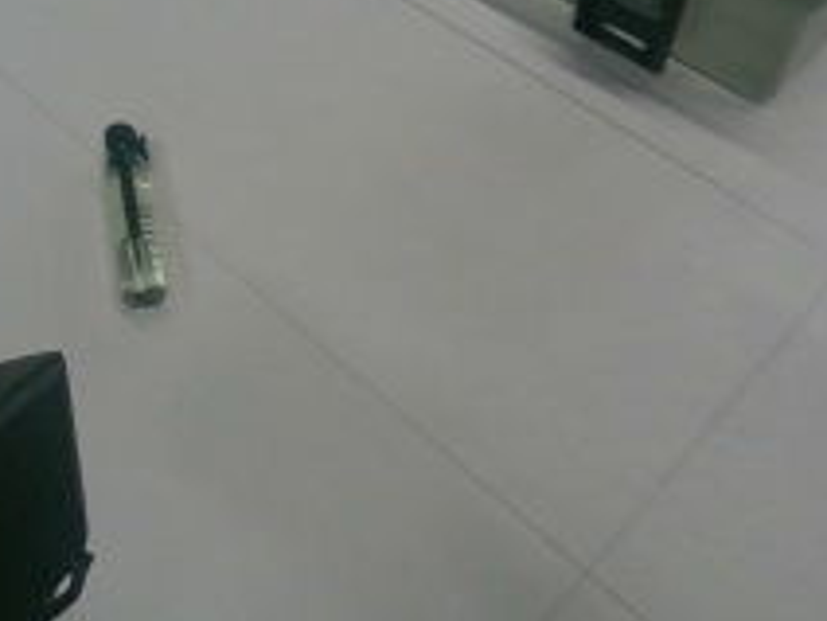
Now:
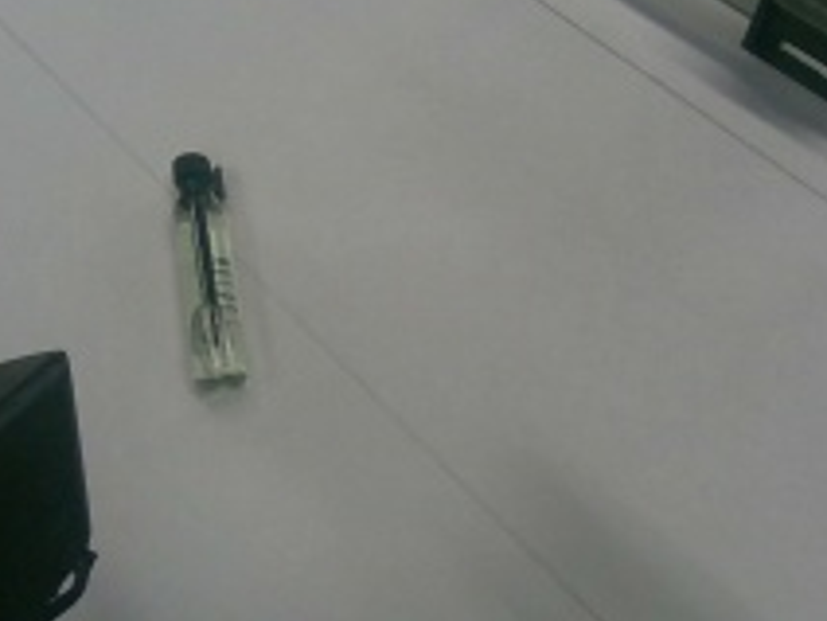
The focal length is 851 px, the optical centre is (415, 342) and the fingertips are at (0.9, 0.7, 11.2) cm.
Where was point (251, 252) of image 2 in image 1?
[171, 203]
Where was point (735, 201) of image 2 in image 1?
[571, 146]
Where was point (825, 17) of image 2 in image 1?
out of view
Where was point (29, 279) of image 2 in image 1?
out of view
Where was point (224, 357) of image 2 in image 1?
[146, 276]
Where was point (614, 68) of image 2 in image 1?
[473, 51]
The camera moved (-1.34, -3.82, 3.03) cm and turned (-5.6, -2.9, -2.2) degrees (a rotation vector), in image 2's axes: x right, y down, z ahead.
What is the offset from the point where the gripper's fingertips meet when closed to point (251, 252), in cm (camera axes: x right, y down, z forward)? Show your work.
Same point in image 1: (171, 203)
Lens distortion: small
With the camera's turn undone = (171, 203) rotated by (5.6, 2.9, 2.2) degrees = (219, 110)
Disparity in y = 110 - 252 = -142 px
Pixels from centre = 110 - 342 = -232 px
Depth = (focal length · move down - pixels from centre · move ahead) / disparity = (851 · (-3.82) - (-232) · 3.03) / (-142) = (-3250.82 - (-702.96)) / (-142) = -2547.86 / (-142) = 17.9 cm
Right of the camera = (x - centre x) · depth / focal length = (251 - 415) · 17.9 / 851 = -3.4 cm
Down from the camera = (y - centre y) · depth / focal length = (252 - 342) · 17.9 / 851 = -1.9 cm
Offset = (right, down, depth) - fingertips = (-3.4, -1.9, 17.9) - (0.9, 0.7, 11.2) = (-4.3, -2.6, 6.7) cm
Would the fingertips close on that exact spot? no
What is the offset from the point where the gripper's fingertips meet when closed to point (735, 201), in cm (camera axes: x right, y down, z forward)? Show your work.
Same point in image 1: (571, 146)
Lens distortion: small
With the camera's turn undone = (571, 146) rotated by (5.6, 2.9, 2.2) degrees = (630, 61)
Disparity in y = 61 - 201 = -140 px
Pixels from centre = 61 - 342 = -281 px
Depth = (focal length · move down - pixels from centre · move ahead) / disparity = (851 · (-3.82) - (-281) · 3.03) / (-140) = (-3250.82 - (-851.43)) / (-140) = -2399.39 / (-140) = 17.1 cm
Right of the camera = (x - centre x) · depth / focal length = (735 - 415) · 17.1 / 851 = 6.4 cm
Down from the camera = (y - centre y) · depth / focal length = (201 - 342) · 17.1 / 851 = -2.8 cm
Offset = (right, down, depth) - fingertips = (6.4, -2.8, 17.1) - (0.9, 0.7, 11.2) = (5.5, -3.5, 5.9) cm
Would the fingertips close on that exact spot? no
